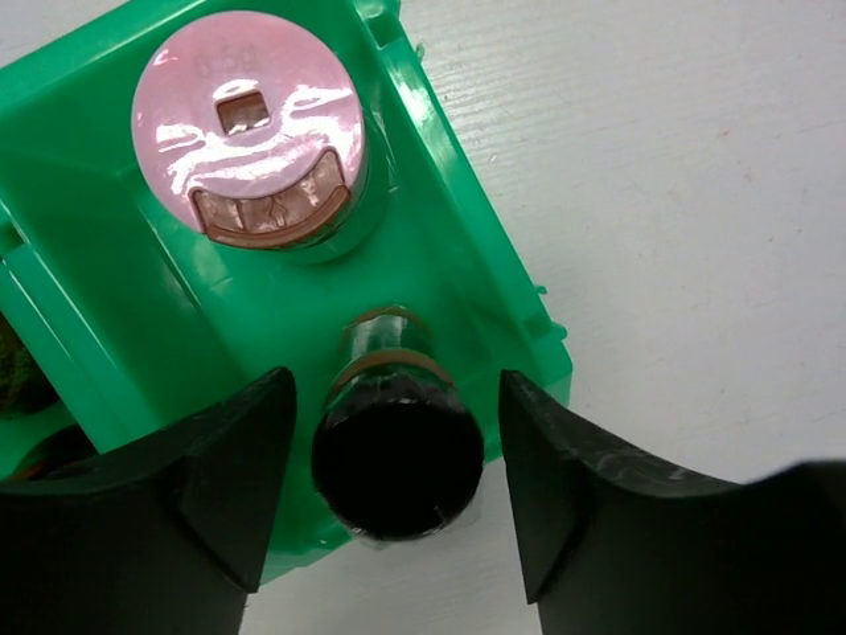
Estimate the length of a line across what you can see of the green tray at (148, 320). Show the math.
True span ≈ 12.8 cm
Edges: (45, 371), (464, 157)
Span in the image = √((464 - 45)² + (371 - 157)²) = 470 px
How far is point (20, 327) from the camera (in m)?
0.14
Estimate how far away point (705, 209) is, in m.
0.23
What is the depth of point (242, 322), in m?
0.22
